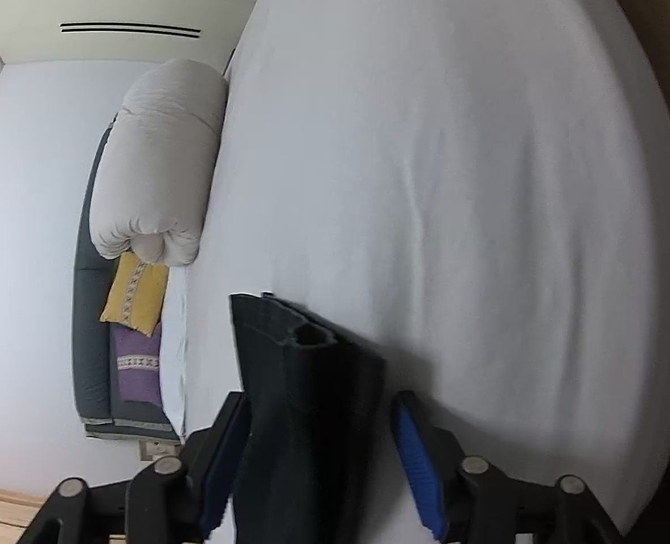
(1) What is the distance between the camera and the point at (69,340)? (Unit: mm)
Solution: 1724 millimeters
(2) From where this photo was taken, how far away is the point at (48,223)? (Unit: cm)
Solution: 168.2 centimeters
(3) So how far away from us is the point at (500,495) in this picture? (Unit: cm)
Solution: 7.8 centimeters
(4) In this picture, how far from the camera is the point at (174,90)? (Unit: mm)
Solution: 936 millimeters
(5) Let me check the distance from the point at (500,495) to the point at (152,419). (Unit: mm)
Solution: 2259 millimeters
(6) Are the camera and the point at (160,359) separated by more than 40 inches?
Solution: yes
